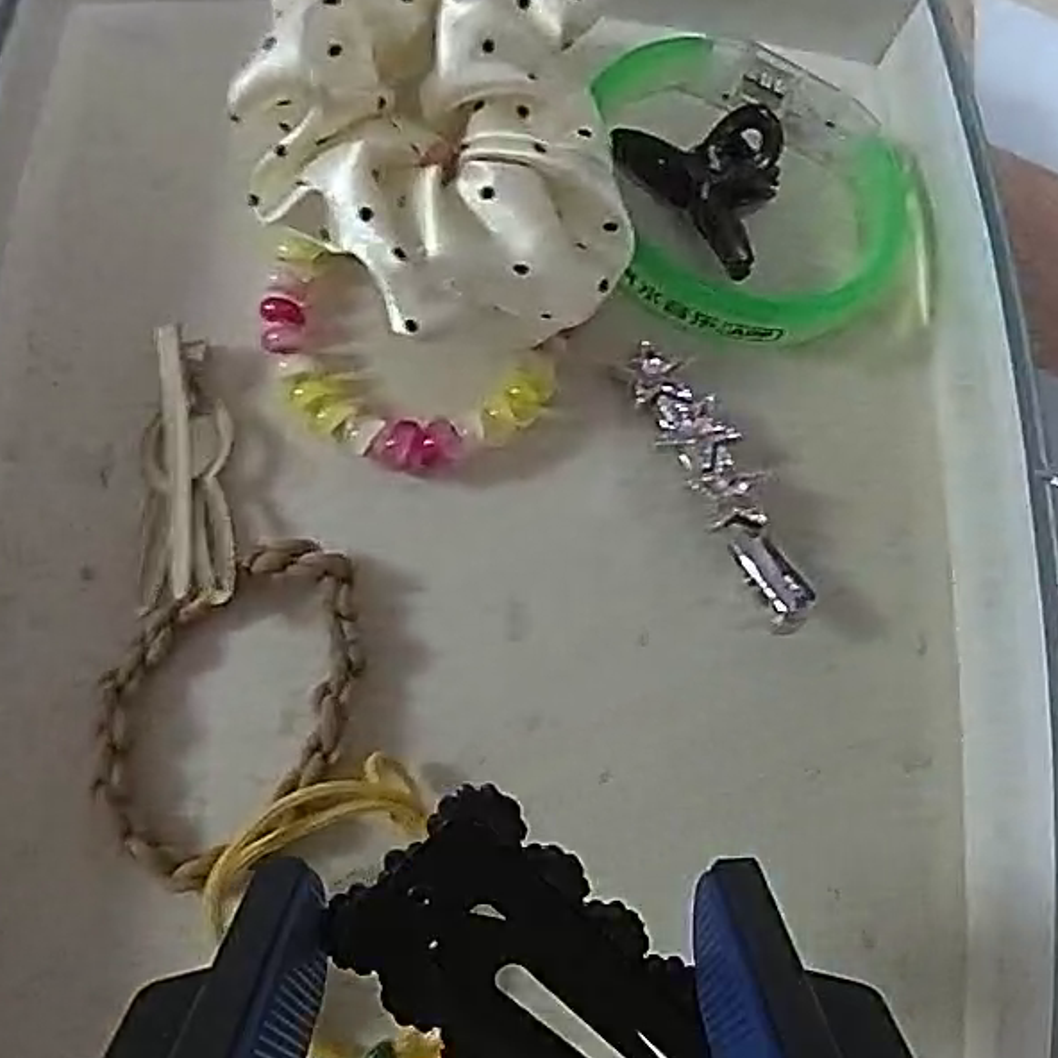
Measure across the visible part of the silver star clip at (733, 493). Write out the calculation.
Physical size ≈ 6.3 cm
Edges: (643, 345), (806, 612)
Size in pixels = √((806 − 643)² + (612 − 345)²) = 313 px
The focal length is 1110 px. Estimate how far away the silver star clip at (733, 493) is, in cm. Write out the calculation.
Distance = focal length × physical size ÷ size in pixels = 1110 × 6.3 ÷ 313 = 22.3 cm
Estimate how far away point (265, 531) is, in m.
0.205
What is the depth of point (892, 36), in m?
0.244
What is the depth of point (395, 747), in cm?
19.8
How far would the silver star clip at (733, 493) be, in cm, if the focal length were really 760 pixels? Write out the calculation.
Distance = focal length × physical size ÷ size in pixels = 760 × 6.3 ÷ 313 = 15.3 cm
